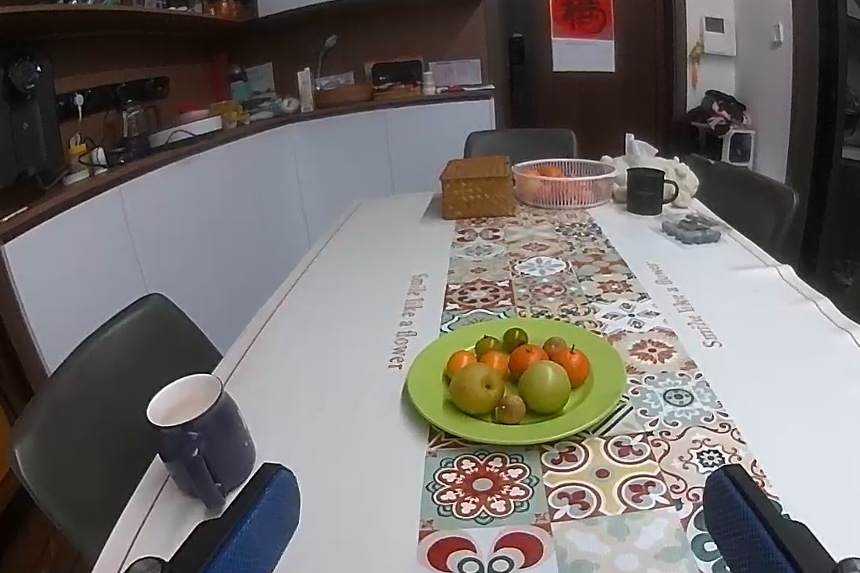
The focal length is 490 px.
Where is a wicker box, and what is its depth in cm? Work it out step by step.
Position in the image: (473, 183)
Opposite edges: (442, 189), (512, 185)
Apparent size = √((512 − 442)² + (189 − 185)²) = 70 px
True size ≈ 15.2 cm
Depth = focal length × true size / apparent size = 490 × 15.2 / 70 = 106.4 cm
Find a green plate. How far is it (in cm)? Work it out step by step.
Position in the image: (588, 403)
Opposite edges: (406, 381), (626, 381)
Apparent size = 626 − 406 = 220 px
True size ≈ 22.0 cm
Depth = focal length × true size / apparent size = 490 × 22.0 / 220 = 49.0 cm
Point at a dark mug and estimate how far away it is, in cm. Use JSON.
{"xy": [207, 447], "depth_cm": 34.9}
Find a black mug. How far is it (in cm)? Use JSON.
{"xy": [646, 183], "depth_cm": 101.2}
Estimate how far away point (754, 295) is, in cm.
67.3
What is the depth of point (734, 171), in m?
1.004
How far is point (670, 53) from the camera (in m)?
2.127
